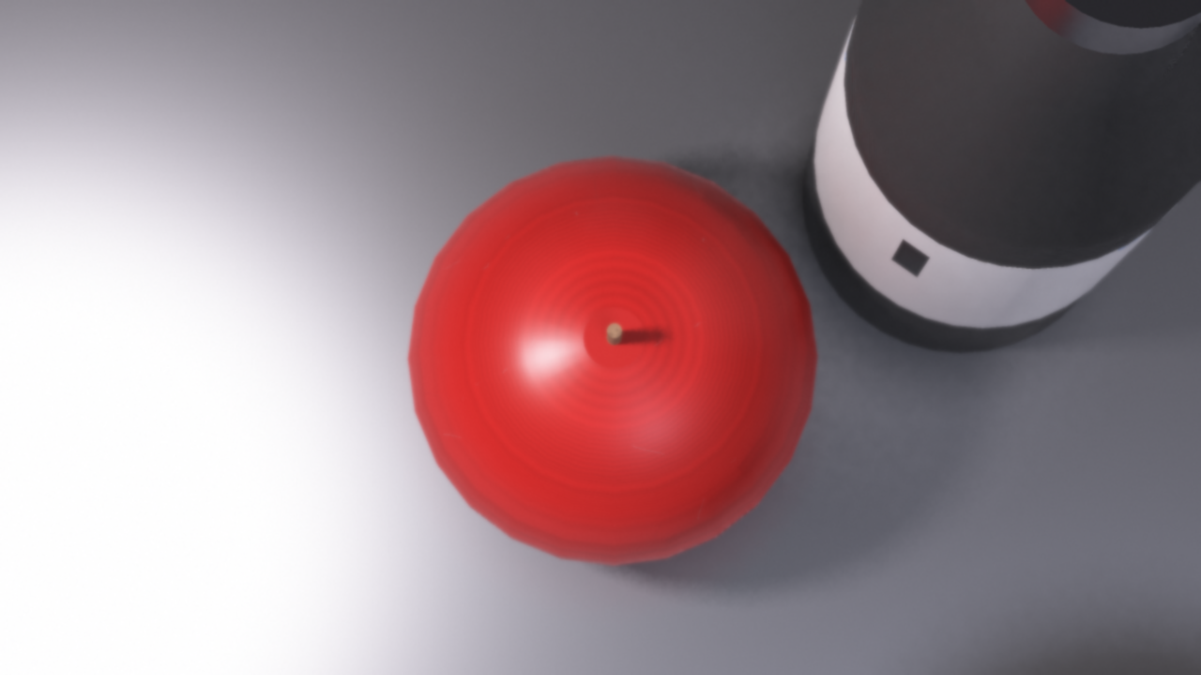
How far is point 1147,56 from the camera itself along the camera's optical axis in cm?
49.9

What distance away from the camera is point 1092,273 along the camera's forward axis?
2.012 feet

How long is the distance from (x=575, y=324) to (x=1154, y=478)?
130 millimetres

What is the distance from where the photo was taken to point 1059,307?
2.156 ft

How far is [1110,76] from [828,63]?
0.204 m

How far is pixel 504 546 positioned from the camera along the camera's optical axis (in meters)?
0.698

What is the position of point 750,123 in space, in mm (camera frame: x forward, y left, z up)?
(707, -29, 41)

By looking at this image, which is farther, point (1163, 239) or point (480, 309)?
point (1163, 239)

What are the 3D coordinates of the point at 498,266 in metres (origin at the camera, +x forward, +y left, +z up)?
(0.642, 0.018, 0.012)

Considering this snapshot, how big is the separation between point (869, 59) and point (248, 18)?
0.600 feet

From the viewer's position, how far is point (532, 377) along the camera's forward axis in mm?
635

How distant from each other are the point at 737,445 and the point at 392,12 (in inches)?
4.84

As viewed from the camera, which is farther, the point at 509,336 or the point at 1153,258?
the point at 1153,258

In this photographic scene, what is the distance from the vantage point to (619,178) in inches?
25.60

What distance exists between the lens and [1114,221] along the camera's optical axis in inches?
22.06

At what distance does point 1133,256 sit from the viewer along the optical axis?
70.5cm

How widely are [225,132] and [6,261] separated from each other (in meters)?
0.048

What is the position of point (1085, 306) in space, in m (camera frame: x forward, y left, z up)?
(0.703, -0.092, 0.006)

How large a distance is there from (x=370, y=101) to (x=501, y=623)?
0.337 ft

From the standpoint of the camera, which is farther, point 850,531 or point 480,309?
point 850,531

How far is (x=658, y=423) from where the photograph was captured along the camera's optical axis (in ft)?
2.083
